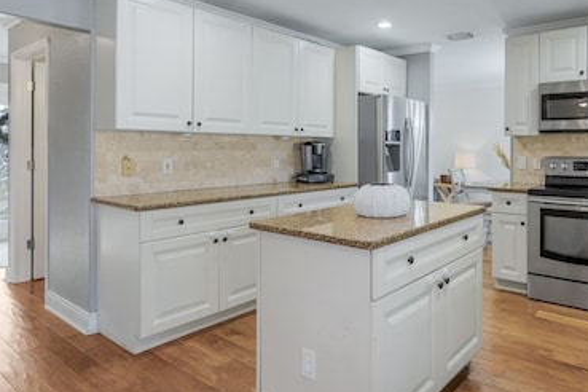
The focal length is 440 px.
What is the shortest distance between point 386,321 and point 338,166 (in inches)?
115

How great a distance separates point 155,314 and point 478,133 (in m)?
6.66

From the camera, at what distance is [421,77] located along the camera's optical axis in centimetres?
479

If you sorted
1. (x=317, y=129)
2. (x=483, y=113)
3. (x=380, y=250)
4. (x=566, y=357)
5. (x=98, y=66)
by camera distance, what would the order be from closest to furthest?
(x=380, y=250), (x=566, y=357), (x=98, y=66), (x=317, y=129), (x=483, y=113)

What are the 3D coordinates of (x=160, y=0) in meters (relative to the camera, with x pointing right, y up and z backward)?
(-0.90, 1.35, -3.01)

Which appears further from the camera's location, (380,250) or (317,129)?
(317,129)

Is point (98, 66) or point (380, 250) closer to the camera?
point (380, 250)

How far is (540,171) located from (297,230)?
3036mm

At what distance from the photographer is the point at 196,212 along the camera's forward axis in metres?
3.06

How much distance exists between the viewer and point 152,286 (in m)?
2.90

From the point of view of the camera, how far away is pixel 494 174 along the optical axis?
7562mm

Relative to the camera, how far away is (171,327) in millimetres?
3009

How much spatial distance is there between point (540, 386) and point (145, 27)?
3.18 m

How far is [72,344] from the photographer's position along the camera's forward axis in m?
3.12

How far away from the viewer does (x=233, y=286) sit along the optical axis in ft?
10.9

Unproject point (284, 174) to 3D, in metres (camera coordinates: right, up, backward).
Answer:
(-0.07, 0.24, -4.48)

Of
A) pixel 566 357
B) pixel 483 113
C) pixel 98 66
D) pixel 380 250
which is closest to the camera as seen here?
pixel 380 250

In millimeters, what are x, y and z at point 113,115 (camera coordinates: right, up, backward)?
(-1122, 532, -2935)

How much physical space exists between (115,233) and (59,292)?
0.93 m

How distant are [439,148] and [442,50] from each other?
357 cm

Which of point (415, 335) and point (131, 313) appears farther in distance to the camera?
point (131, 313)

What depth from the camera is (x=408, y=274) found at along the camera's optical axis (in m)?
1.82

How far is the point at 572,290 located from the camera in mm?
3216
